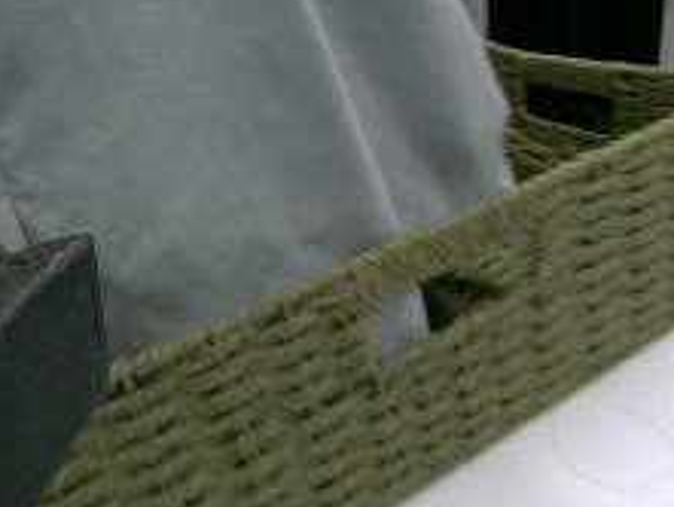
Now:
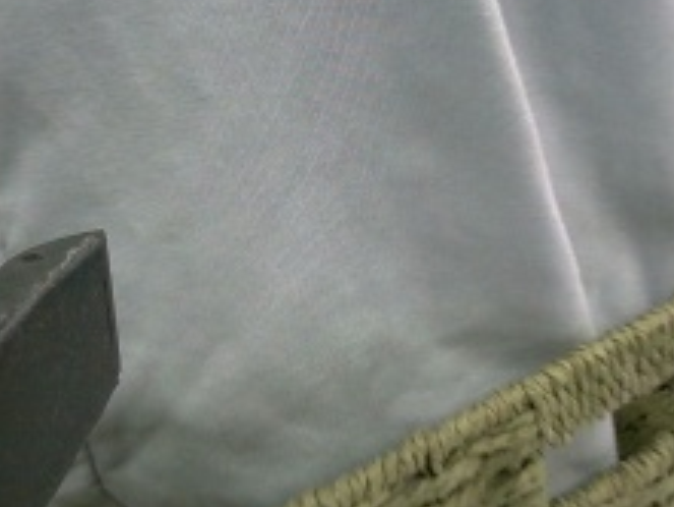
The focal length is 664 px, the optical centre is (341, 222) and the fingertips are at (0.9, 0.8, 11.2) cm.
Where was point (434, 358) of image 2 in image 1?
[294, 254]
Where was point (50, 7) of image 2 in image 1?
[39, 9]
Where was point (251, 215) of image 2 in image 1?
[165, 143]
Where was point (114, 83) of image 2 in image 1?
[77, 56]
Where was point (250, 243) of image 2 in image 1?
[165, 162]
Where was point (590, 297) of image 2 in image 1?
[401, 215]
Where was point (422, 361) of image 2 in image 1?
[286, 255]
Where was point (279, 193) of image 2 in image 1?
[183, 130]
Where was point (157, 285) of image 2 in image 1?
[102, 187]
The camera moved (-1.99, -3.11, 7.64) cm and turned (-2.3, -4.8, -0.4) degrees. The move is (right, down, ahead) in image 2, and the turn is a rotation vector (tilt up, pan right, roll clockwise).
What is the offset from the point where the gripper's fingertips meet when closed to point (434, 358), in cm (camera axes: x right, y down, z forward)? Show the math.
In image 1: (294, 254)
Lens distortion: small
With the camera's turn undone = (294, 254) rotated by (2.3, 4.8, 0.4) degrees = (350, 227)
Disparity in y = 227 - 358 = -131 px
Pixels from centre = 227 - 222 = 5 px
Depth = (focal length · move down - pixels from centre · move ahead) / disparity = (664 · (-3.11) - 5 · 7.64) / (-131) = (-2065.04 - 38.2) / (-131) = -2103.24 / (-131) = 16.1 cm
Right of the camera = (x - centre x) · depth / focal length = (434 - 341) · 16.1 / 664 = 2.3 cm
Down from the camera = (y - centre y) · depth / focal length = (358 - 222) · 16.1 / 664 = 3.3 cm
Offset = (right, down, depth) - fingertips = (2.3, 3.3, 16.1) - (0.9, 0.8, 11.2) = (1.4, 2.5, 4.9) cm
Is that point where the fingertips would close? no
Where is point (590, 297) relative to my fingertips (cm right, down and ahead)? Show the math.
In image 1: (401, 215)
Lens distortion: small
With the camera's turn undone = (401, 215) rotated by (2.3, 4.8, 0.4) degrees = (458, 189)
Disparity in x = 458 - 590 = -132 px
Pixels from centre = 458 - 341 = 117 px
Depth = (focal length · move right - pixels from centre · move ahead) / disparity = (664 · (-1.99) - 117 · 7.64) / (-132) = (-1321.36 - 893.88) / (-132) = -2215.24 / (-132) = 16.8 cm
Right of the camera = (x - centre x) · depth / focal length = (590 - 341) · 16.8 / 664 = 6.3 cm
Down from the camera = (y - centre y) · depth / focal length = (297 - 222) · 16.8 / 664 = 1.9 cm
Offset = (right, down, depth) - fingertips = (6.3, 1.9, 16.8) - (0.9, 0.8, 11.2) = (5.4, 1.1, 5.6) cm
Is that point where the fingertips would close? no
